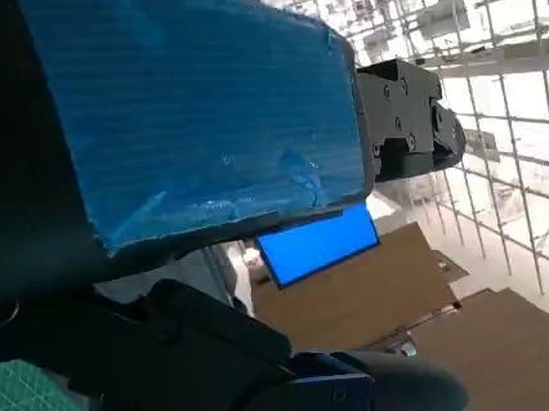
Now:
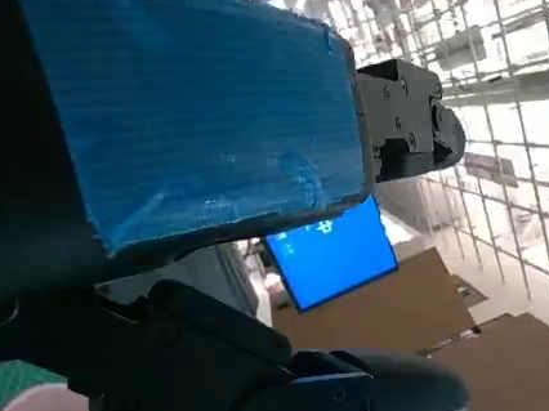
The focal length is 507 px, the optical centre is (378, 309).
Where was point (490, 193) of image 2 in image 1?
[472, 168]
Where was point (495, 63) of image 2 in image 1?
[478, 33]
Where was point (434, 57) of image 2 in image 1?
[417, 25]
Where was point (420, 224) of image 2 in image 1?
[402, 199]
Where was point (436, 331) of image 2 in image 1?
[417, 307]
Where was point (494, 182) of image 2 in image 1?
[476, 156]
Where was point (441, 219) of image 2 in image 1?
[422, 194]
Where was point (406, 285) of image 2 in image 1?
[387, 260]
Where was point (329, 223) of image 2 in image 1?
hidden
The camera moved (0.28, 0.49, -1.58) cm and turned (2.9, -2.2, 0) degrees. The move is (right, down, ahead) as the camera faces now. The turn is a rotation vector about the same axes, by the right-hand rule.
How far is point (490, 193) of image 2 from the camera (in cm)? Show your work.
Match in image 1: (472, 168)
Lens distortion: small
With the camera's turn undone = (472, 168) rotated by (-2.9, 2.2, 0) degrees = (491, 194)
Shift in x = 491 − 490 = 1 px, too small to triangulate
Depth by eye ≈ 525.0 cm
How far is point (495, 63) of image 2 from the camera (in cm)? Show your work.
Match in image 1: (478, 33)
Lens distortion: small
With the camera's turn undone = (478, 33) rotated by (-2.9, 2.2, 0) degrees = (496, 63)
Shift in x = 496 − 495 = 1 px, too small to triangulate
Depth by eye ≈ 424.5 cm
